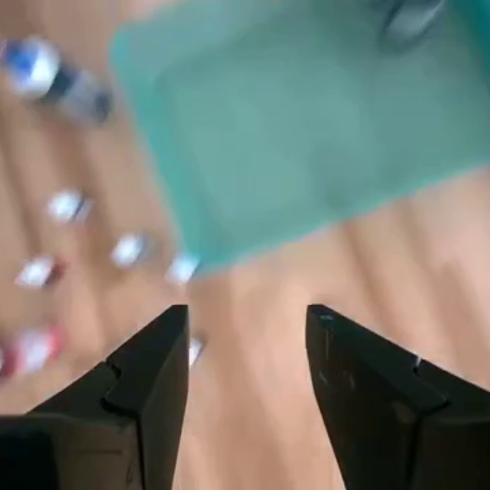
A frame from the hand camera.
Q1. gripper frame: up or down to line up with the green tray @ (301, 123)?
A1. It's up.

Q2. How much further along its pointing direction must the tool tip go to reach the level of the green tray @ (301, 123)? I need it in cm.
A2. Approximately 27.1 cm.

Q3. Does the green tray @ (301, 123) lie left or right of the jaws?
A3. Pretty sure it's right.

